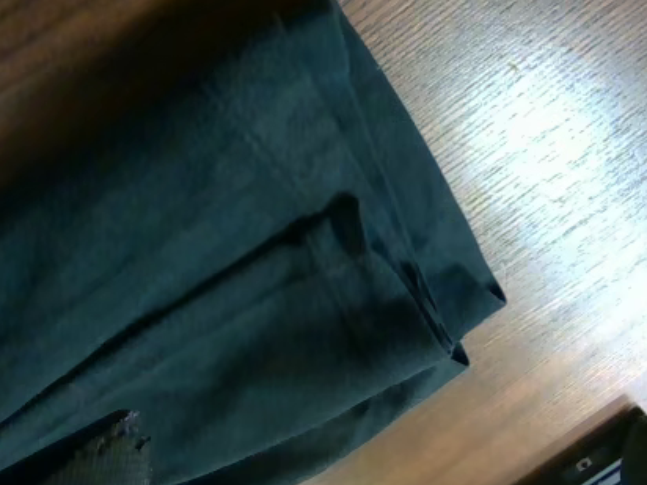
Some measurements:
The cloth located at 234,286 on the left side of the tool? Yes.
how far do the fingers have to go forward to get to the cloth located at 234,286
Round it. It's 8 centimeters.
